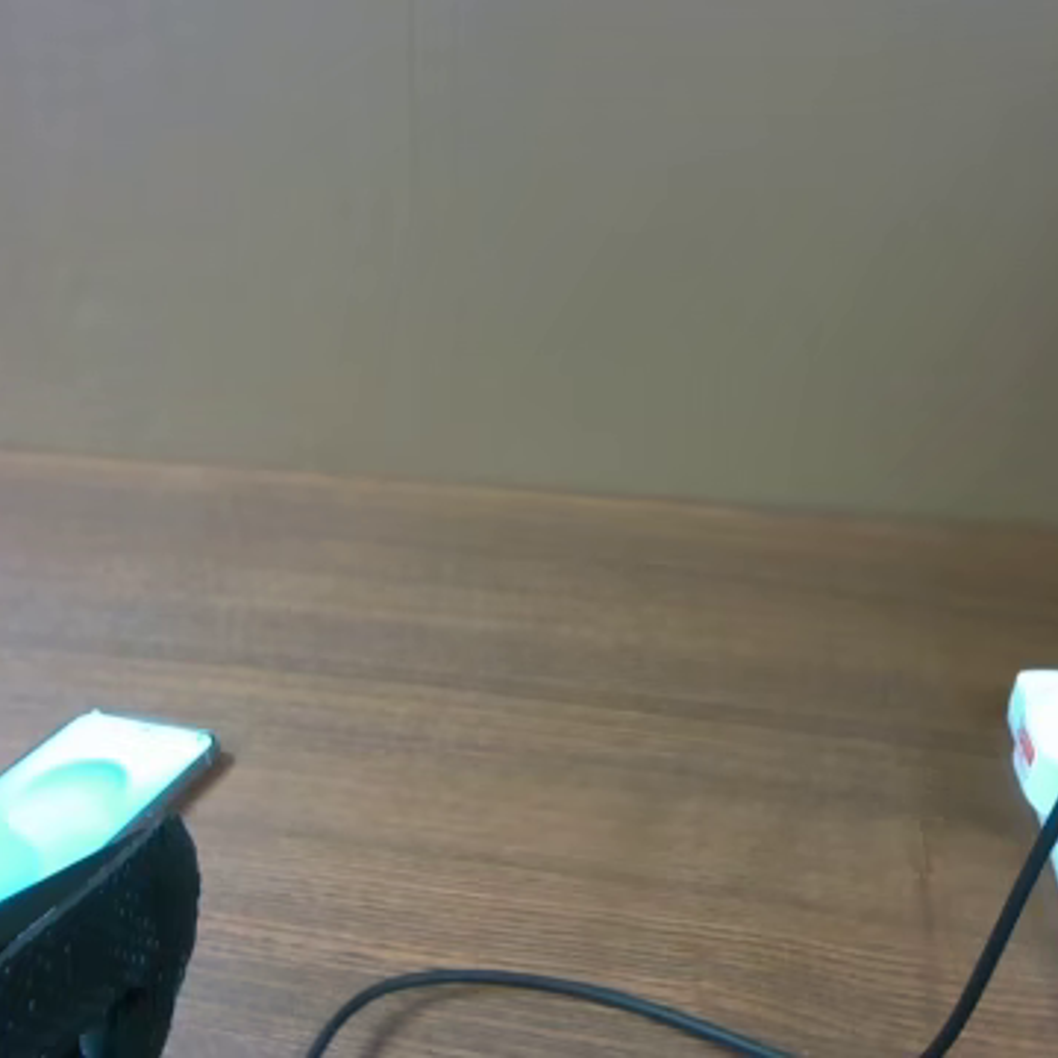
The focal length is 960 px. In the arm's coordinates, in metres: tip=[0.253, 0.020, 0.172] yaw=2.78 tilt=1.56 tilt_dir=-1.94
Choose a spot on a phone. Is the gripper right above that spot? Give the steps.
Phone: pixel (110, 768)
Going straight down, the gripper lands: below the image
Gap right in the image ≈ -0.206 m
Gap up in the image ≈ 0.219 m
Image right, in the arm's axes = (cos(yaw), sin(yaw)) = (cos(2.78), sin(2.78)) = (-0.935, 0.354)
Image up, in the arm's axes = (-sin(yaw), cos(yaw)) = (-0.354, -0.935)
Move = gap right × image right + gap up × image up = -0.206 × (-0.935, 0.354) + 0.219 × (-0.354, -0.935) = (0.115, -0.278) m
Goal = tip + move = (0.253, 0.020) + (0.115, -0.278) = (0.368, -0.258) m
Distance to move = √(0.115² + (-0.278)²) = 0.301 m
Lined up (within 0.02 m)? 0.301 ≥ 0.02, so no
